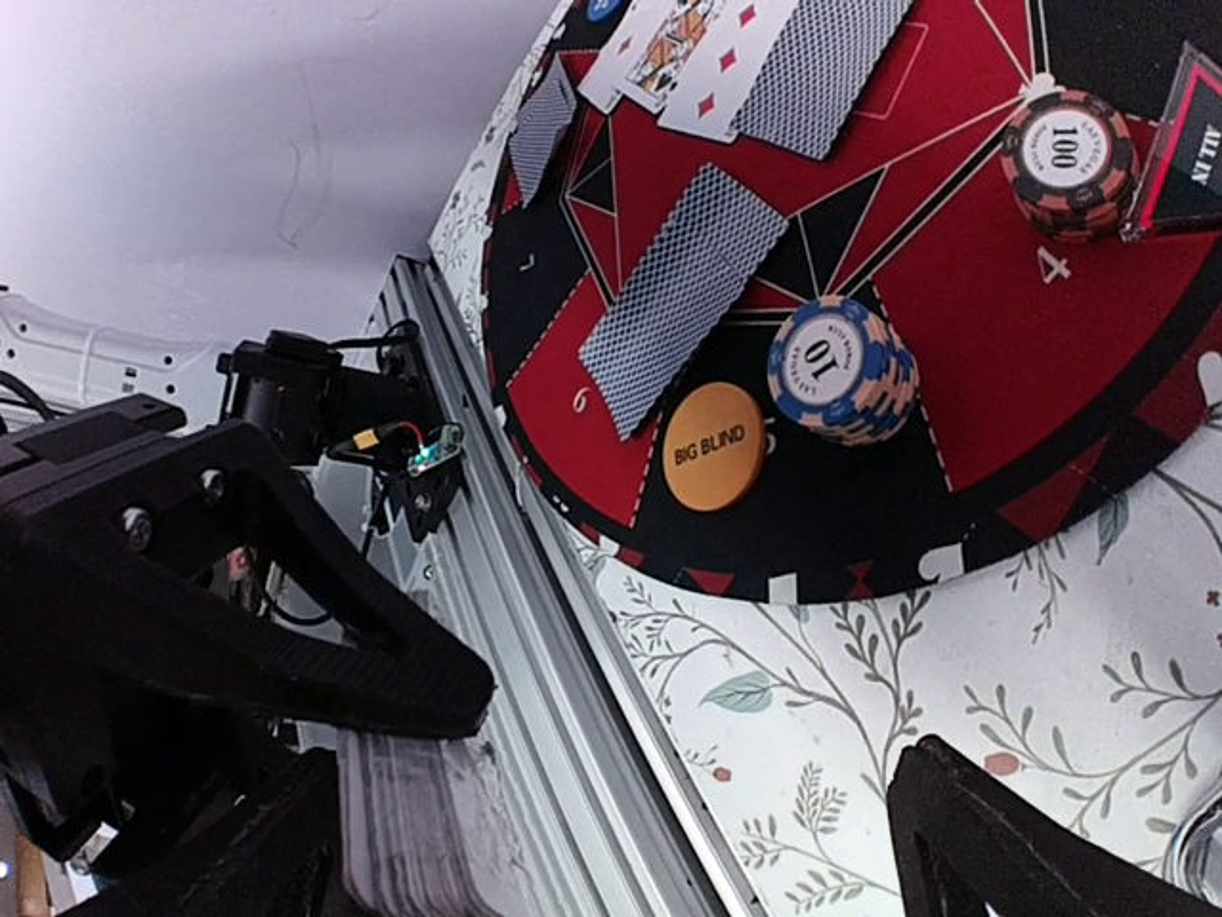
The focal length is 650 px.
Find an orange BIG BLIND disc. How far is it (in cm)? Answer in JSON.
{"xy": [716, 447], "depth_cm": 23.9}
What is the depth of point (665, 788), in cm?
24.3
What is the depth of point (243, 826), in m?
0.066
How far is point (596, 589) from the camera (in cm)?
28.9
